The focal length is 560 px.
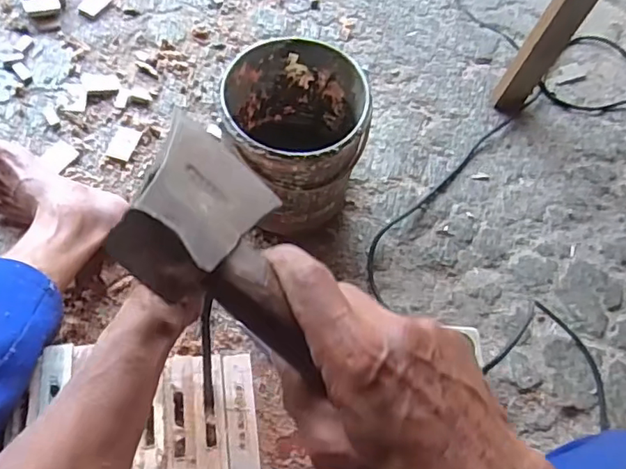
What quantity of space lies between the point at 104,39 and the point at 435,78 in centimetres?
54.6

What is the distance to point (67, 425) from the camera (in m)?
0.29

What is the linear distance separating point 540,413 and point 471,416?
0.53 metres

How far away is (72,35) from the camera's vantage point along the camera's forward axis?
0.89 m

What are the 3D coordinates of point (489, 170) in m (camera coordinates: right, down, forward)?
(0.257, -0.094, 0.863)

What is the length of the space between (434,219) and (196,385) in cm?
43.3

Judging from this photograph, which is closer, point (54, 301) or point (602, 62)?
point (54, 301)

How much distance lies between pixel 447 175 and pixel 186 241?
671mm

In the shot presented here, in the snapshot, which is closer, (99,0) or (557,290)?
(557,290)

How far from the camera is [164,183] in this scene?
0.830ft

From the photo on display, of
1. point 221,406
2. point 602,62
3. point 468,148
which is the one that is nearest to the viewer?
point 221,406

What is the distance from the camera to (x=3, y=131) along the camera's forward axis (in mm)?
787

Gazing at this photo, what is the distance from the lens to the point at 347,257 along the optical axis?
76.6 centimetres

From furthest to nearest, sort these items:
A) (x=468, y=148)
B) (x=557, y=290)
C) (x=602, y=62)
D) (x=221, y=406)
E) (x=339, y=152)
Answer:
(x=602, y=62)
(x=468, y=148)
(x=557, y=290)
(x=339, y=152)
(x=221, y=406)

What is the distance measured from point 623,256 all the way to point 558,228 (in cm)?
9.3

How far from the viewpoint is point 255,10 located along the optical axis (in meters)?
0.97

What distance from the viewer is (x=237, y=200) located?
0.29 metres

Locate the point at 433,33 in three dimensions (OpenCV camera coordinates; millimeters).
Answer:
(203, -345, 989)

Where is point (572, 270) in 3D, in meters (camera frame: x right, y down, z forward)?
(0.350, 0.049, 0.804)

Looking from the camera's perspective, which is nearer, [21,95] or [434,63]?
[21,95]

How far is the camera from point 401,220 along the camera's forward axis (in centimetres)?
80.3

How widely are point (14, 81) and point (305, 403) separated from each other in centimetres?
78.5

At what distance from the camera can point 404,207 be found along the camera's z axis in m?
0.81
